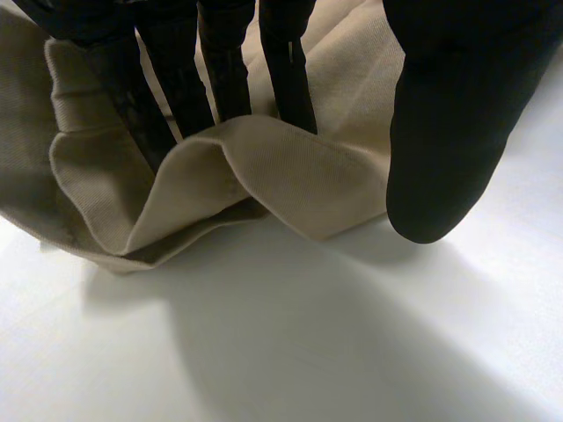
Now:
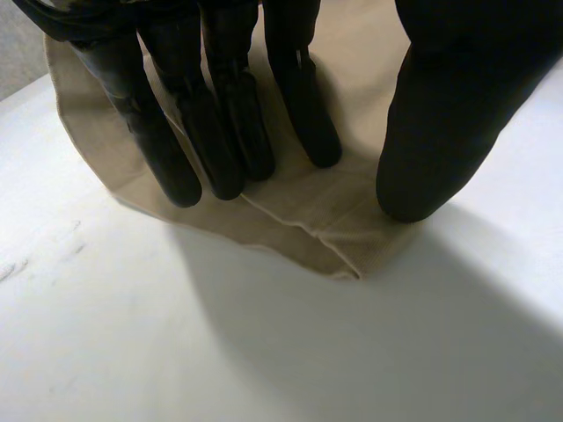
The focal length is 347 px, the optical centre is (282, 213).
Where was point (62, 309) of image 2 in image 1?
out of view
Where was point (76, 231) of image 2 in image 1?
out of view
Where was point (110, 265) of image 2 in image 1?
out of view
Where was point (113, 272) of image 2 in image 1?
out of view
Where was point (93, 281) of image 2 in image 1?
out of view
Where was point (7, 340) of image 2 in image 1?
out of view
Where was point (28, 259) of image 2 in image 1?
out of view
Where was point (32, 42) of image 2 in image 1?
out of view
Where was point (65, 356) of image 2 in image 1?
out of view
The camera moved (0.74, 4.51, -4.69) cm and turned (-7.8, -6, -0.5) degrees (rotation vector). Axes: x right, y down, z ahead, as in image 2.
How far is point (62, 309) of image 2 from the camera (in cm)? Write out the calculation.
Same point in image 1: out of view, so can't triangulate
Depth by eye ≈ 14.7 cm
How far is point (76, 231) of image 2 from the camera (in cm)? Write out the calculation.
Same point in image 1: out of view, so can't triangulate
Depth by eye ≈ 18.4 cm
